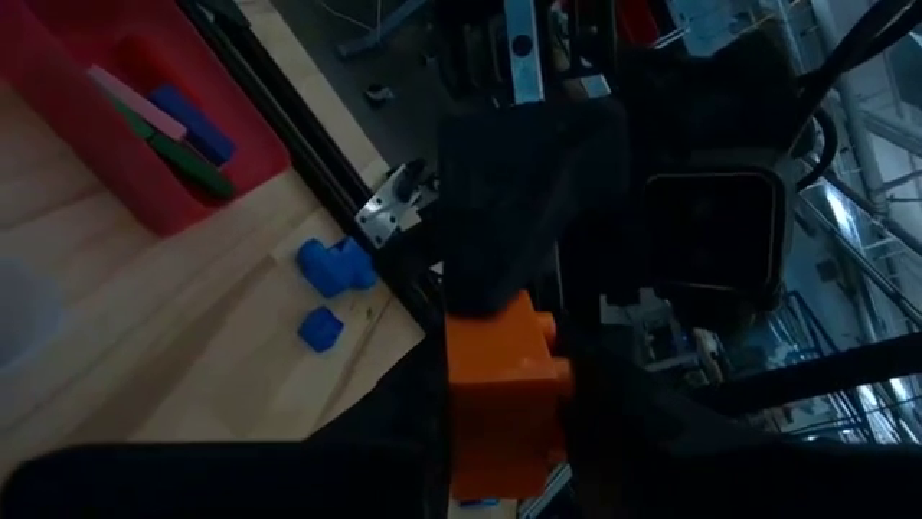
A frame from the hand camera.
Prompt: For my lab report, what is the width of the small blue block near (x=321, y=326) in cm?
Response: 3.6 cm

